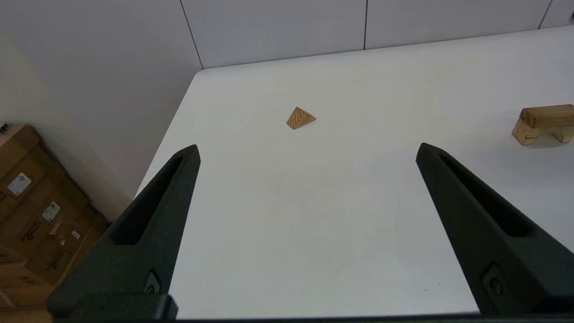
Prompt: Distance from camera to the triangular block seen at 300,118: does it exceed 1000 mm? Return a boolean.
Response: false

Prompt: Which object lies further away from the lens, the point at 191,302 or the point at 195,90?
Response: the point at 195,90

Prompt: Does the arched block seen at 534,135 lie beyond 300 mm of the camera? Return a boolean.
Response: true

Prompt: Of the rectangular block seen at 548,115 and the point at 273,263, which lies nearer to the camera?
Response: the point at 273,263

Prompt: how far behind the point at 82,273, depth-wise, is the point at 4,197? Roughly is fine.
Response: 730 mm

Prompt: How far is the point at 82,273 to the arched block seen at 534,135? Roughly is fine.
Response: 497 mm

